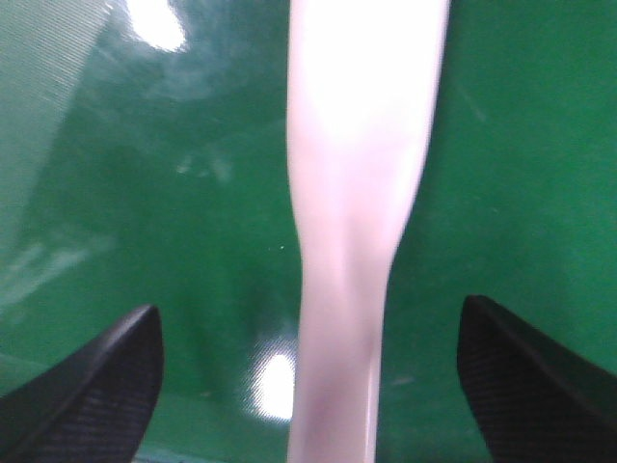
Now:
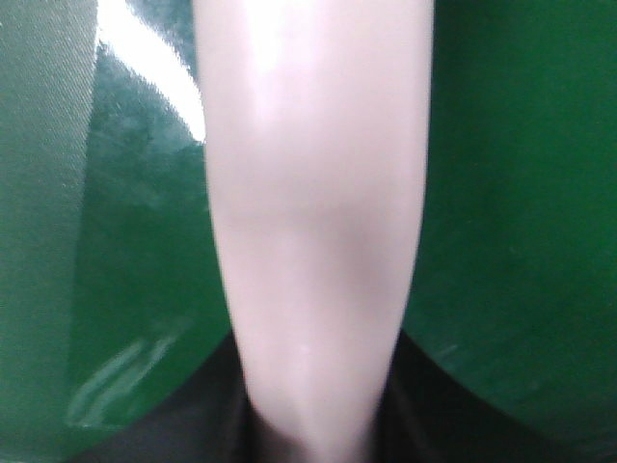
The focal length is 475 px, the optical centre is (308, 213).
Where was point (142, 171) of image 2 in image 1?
[141, 110]
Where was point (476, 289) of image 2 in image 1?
[449, 331]
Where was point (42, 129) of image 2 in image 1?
[36, 25]
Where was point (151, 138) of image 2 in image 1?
[164, 77]
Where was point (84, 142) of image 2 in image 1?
[82, 58]
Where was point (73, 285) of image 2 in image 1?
[25, 212]
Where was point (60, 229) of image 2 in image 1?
[26, 145]
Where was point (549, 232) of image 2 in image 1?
[534, 296]
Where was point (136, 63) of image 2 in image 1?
out of view
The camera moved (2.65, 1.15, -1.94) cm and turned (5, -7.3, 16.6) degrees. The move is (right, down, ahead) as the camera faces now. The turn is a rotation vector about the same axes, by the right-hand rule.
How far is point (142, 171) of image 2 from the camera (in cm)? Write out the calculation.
In image 1: (141, 110)
Lens distortion: small
Corrected for the turn = (141, 110) rotated by (-5, 7.3, -16.6) degrees = (192, 196)
Parallax in x = 192 - 142 = 50 px
Pixels from centre = 192 - 308 = -116 px
Depth = (focal length × move right - pixels from centre × move ahead) / parallax = (475 × 2.65 - (-116) × (-1.94)) / 50 = (1258.75 - 225.04) / 50 = 1033.71 / 50 = 20.7 cm
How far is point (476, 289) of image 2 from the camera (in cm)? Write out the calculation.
In image 1: (449, 331)
Lens distortion: small
Corrected for the turn = (449, 331) rotated by (-5, 7.3, -16.6) degrees = (558, 325)
Parallax in x = 558 - 476 = 82 px
Pixels from centre = 558 - 308 = 250 px
Depth = (focal length × move right - pixels from centre × move ahead) / parallax = (475 × 2.65 - 250 × (-1.94)) / 82 = (1258.75 - (-485)) / 82 = 1743.75 / 82 = 21.3 cm
